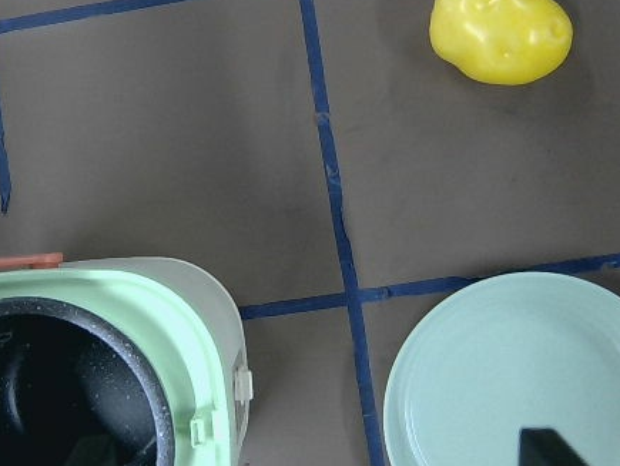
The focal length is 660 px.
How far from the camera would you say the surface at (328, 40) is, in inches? 18.7 inches
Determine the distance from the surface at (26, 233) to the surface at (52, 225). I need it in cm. 2.1 centimeters
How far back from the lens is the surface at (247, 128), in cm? 47.9 centimeters
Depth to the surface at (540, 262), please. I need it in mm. 479 millimeters
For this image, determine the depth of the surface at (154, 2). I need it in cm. 47.6 centimeters
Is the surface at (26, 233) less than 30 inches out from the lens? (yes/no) yes
